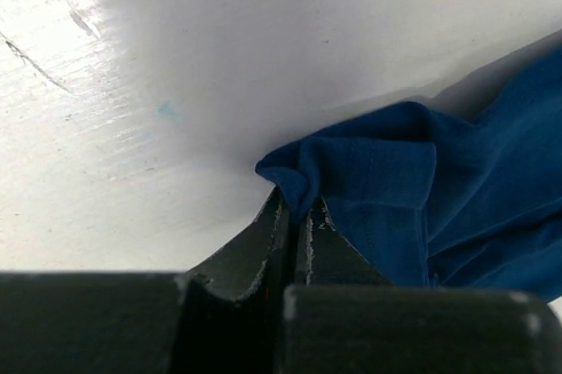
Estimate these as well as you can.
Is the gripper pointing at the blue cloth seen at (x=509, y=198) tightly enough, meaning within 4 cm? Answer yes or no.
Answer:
No.
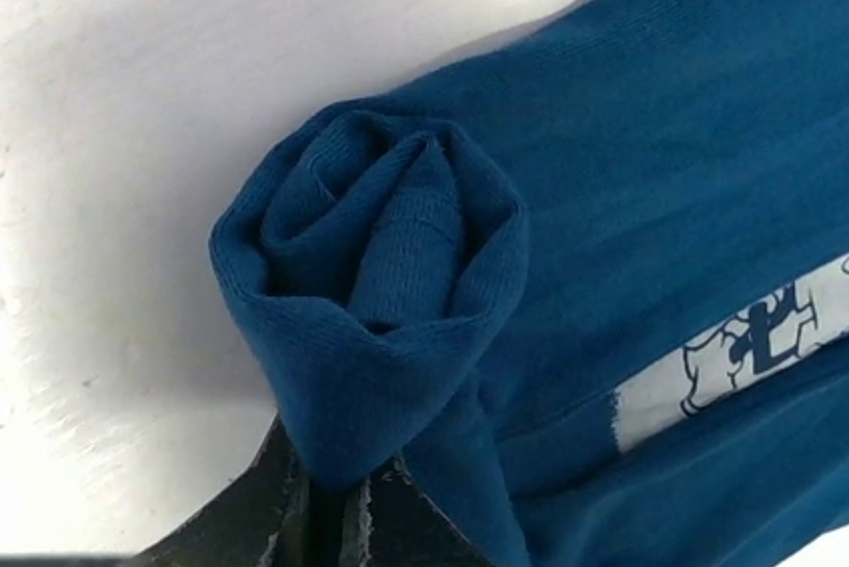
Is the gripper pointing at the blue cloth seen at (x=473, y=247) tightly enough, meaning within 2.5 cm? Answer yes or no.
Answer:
No.
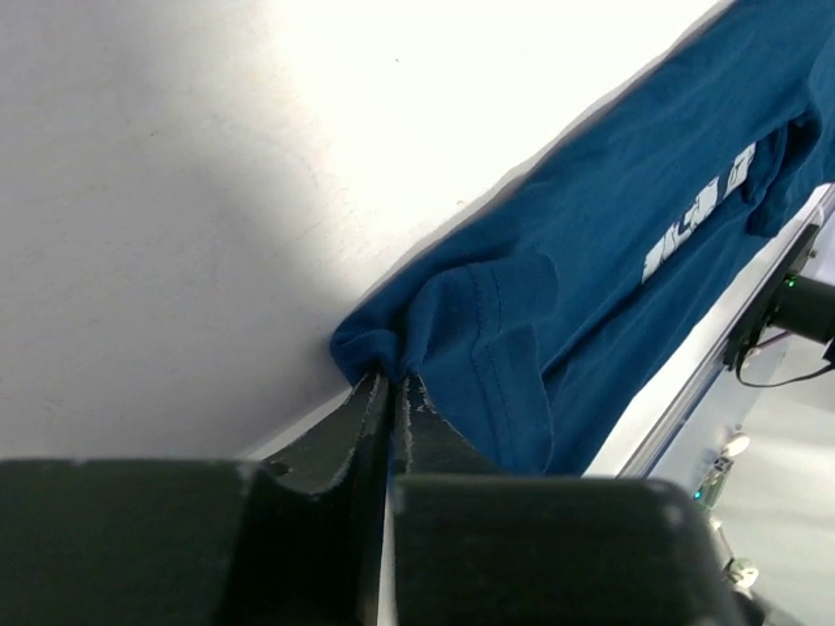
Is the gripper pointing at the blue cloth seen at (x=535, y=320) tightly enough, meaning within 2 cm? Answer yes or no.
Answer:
No.
